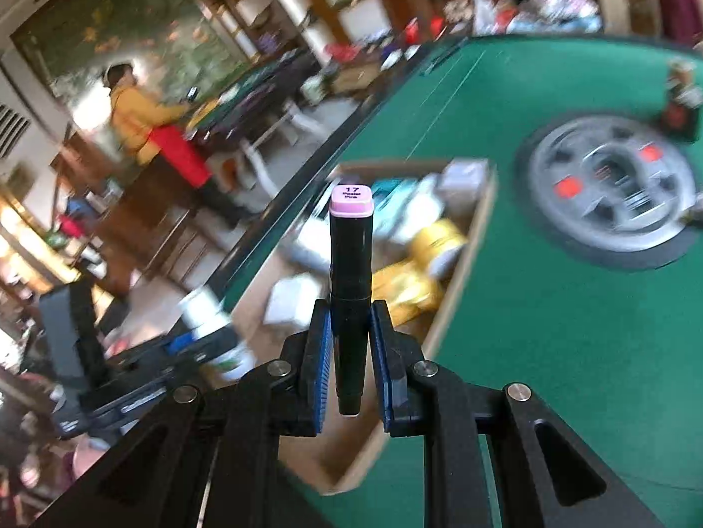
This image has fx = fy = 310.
What's the grasp width for the black marker?
=> 1.4 centimetres
For the green table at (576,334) and the black marker, whose distance to the camera is larger?
(1) the black marker
(2) the green table
=> 2
What's the distance between the green table and the black marker at (351,284)?
(1) 8.3 centimetres
(2) 12.4 centimetres
(3) 18.4 centimetres
=> 3
